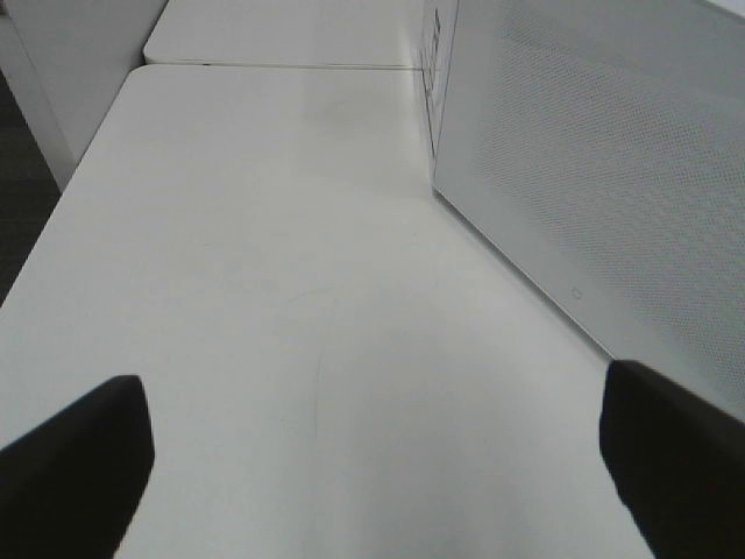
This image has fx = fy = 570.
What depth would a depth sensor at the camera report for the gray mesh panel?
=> The camera's distance to the gray mesh panel comes out to 13.5 inches.
